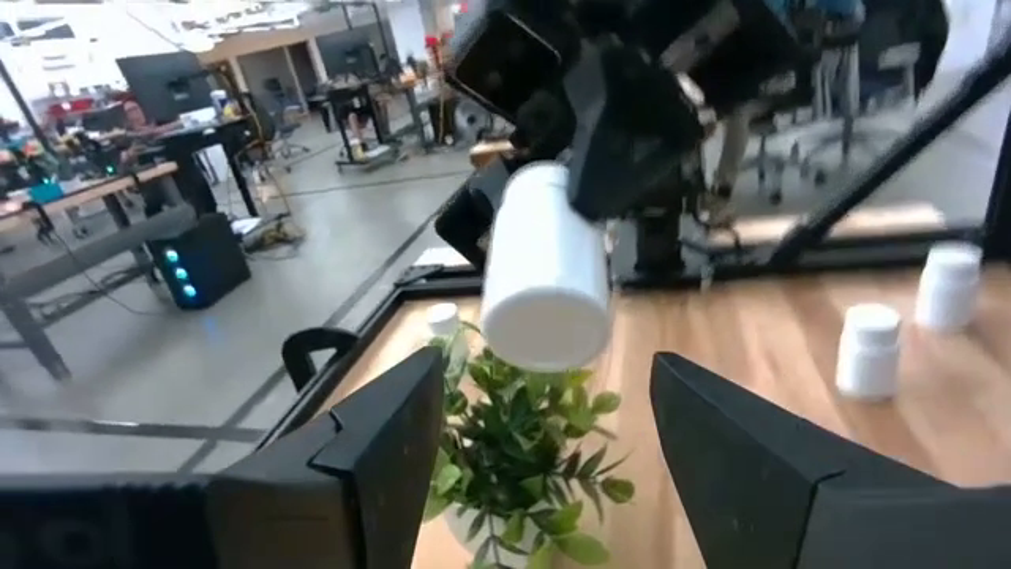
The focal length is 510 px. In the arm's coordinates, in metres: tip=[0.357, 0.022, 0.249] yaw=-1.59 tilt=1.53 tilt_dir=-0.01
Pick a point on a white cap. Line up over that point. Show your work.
White cap: pixel (872, 321)
Spot straight below the gripper: below the image
Gap right in the image ≈ 0.243 m
Gap up in the image ≈ 0.262 m
Image right, in the arm's axes = (cos(yaw), sin(yaw)) = (cos(-1.59), sin(-1.59)) = (-0.019, -1.000)
Image up, in the arm's axes = (-sin(yaw), cos(yaw)) = (1.000, -0.019)
Move = gap right · image right + gap up · image up = 0.243 · (-0.019, -1.000) + 0.262 · (1.000, -0.019) = (0.257, -0.248) m
New position = tip + move = (0.357, 0.022) + (0.257, -0.248) = (0.614, -0.226) m
Length of the move = √(0.257² + (-0.248)²) = 0.357 m
Lined up before moving (within 0.02 m)? 0.357 ≥ 0.02, so no
